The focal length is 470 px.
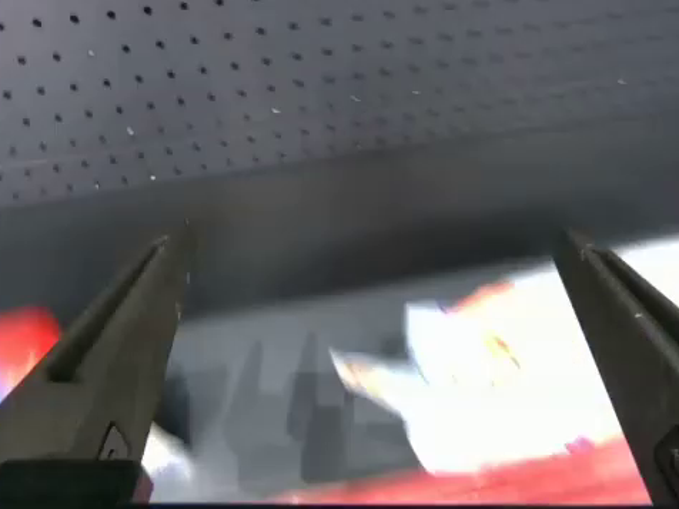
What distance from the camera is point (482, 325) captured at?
243 mm

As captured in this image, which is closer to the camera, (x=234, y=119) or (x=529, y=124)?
(x=234, y=119)

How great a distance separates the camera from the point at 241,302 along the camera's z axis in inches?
14.88

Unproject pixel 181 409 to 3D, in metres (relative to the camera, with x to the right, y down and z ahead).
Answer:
(-0.110, 0.109, 0.325)

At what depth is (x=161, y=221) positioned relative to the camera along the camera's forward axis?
1.413 ft

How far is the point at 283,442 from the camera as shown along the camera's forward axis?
1.013 feet

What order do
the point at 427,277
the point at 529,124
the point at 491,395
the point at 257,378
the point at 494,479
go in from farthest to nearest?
the point at 529,124, the point at 427,277, the point at 257,378, the point at 494,479, the point at 491,395

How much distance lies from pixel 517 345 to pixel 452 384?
3.9 centimetres

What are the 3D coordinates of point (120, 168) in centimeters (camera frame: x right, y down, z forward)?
(-20.1, -7.8, 43.2)

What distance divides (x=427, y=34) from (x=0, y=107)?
352 mm

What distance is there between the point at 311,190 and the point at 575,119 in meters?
0.29

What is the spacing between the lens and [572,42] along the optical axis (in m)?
0.44

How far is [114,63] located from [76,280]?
0.592ft

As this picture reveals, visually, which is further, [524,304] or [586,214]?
[586,214]

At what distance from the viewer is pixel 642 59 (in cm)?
46.1

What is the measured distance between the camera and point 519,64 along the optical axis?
442 millimetres

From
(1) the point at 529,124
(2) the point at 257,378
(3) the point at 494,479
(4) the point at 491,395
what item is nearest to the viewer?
(4) the point at 491,395

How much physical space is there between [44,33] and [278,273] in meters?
0.24

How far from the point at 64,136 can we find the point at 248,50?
173mm

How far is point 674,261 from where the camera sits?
0.871 ft

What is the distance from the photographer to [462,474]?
0.941 feet

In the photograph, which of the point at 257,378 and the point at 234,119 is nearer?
the point at 257,378

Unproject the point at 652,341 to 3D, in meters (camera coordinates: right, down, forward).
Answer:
(0.062, 0.017, 0.091)
